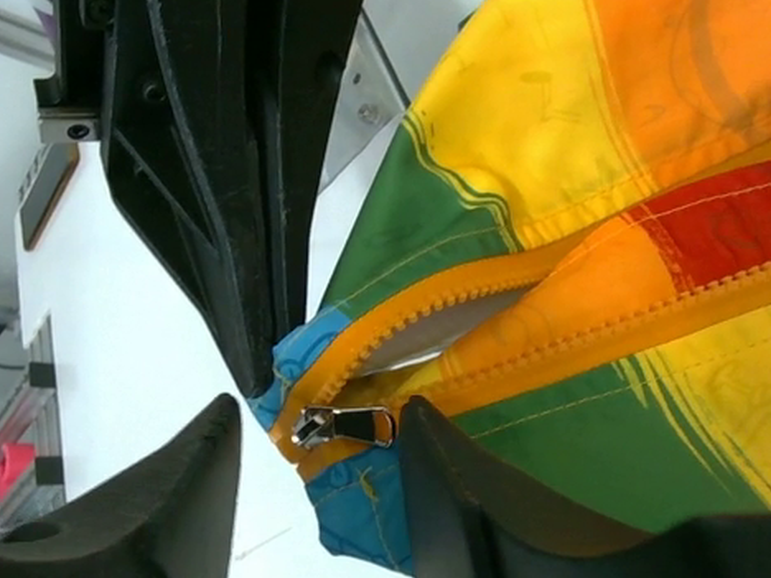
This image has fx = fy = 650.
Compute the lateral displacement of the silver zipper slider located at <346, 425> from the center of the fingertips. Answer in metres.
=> Approximately 0.006 m right.
